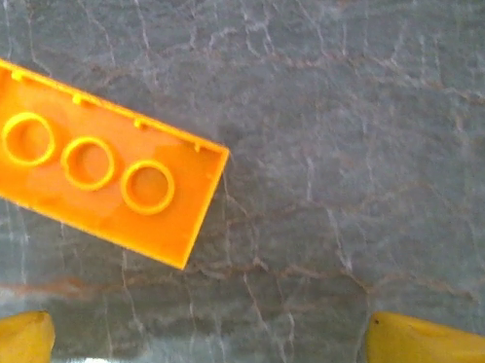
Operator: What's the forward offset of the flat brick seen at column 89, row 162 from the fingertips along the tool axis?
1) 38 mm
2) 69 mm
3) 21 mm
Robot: 3
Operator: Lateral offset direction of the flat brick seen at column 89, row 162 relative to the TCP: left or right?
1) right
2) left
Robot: 2
